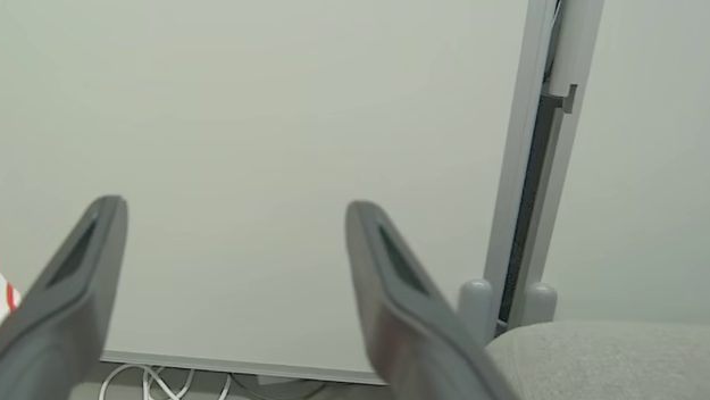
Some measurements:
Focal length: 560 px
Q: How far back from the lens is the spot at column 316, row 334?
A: roughly 805 mm
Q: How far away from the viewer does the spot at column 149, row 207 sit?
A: roughly 716 mm
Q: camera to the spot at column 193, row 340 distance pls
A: roughly 797 mm
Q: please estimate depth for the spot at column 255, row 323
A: roughly 792 mm
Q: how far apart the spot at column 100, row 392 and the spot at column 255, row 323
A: roughly 283 mm
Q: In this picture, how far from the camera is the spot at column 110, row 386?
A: roughly 830 mm
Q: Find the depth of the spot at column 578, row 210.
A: roughly 757 mm
